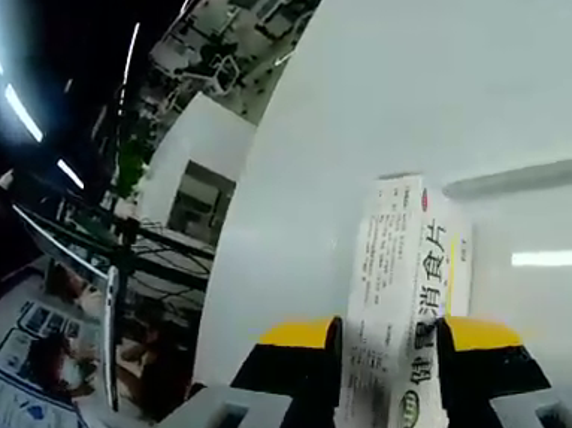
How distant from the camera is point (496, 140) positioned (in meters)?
0.17

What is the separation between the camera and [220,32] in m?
3.53

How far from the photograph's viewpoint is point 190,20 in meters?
3.61

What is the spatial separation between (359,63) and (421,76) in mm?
121

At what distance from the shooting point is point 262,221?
0.40 meters

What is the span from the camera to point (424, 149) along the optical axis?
21.7cm

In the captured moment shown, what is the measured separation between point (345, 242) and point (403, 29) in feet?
0.82

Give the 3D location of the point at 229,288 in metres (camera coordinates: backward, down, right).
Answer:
(-0.422, 0.101, -0.081)

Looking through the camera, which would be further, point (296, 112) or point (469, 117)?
point (296, 112)

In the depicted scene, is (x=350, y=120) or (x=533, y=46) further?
(x=350, y=120)

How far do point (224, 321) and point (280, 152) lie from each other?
0.24 m

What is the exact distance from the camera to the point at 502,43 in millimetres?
179

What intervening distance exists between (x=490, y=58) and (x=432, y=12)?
0.421 ft

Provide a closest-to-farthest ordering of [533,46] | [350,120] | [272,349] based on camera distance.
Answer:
[272,349]
[533,46]
[350,120]

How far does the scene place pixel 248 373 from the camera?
3.13 inches

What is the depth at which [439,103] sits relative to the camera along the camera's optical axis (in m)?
0.22

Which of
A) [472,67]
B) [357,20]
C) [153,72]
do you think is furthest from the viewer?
[153,72]

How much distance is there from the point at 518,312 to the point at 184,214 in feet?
6.62

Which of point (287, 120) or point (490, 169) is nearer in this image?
point (490, 169)

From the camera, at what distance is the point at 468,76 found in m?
0.20

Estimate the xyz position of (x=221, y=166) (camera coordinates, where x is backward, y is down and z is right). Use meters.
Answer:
(-1.926, -0.280, -0.407)

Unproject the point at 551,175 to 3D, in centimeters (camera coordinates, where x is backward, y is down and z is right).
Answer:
(-12.8, -1.9, 14.4)

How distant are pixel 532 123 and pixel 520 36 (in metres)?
0.09
